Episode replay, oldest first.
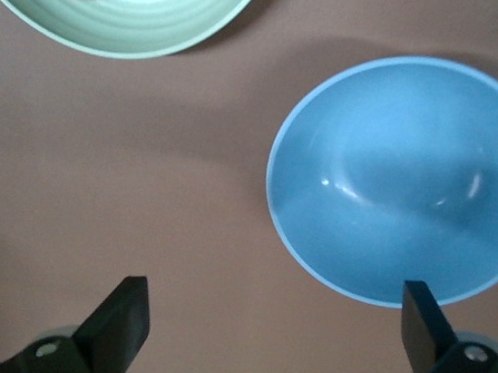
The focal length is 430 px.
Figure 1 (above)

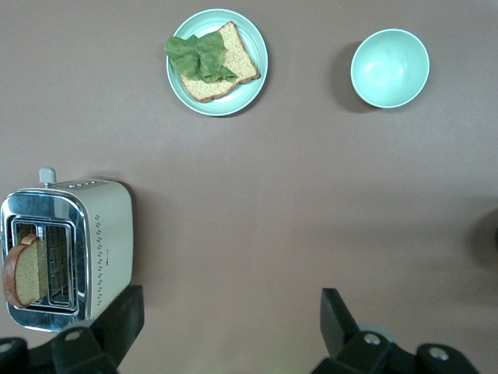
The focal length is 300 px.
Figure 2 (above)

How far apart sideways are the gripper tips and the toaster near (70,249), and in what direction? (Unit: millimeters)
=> Left: 290 mm.
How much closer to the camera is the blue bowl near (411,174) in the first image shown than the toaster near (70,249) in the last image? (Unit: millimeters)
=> 236 mm.
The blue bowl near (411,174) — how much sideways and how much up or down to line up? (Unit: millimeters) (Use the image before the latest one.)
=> Right: 75 mm; up: 33 mm.
